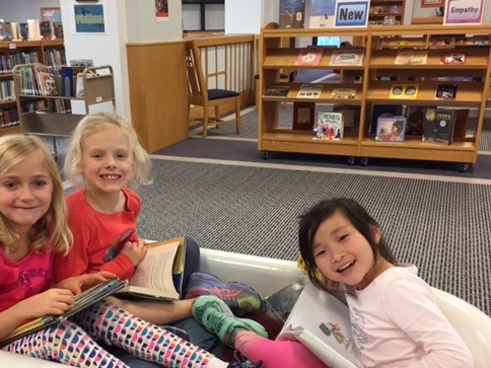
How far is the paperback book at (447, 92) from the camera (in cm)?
411.7
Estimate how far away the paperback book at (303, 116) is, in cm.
483.2
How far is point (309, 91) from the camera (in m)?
4.504
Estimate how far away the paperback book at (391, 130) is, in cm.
438.3
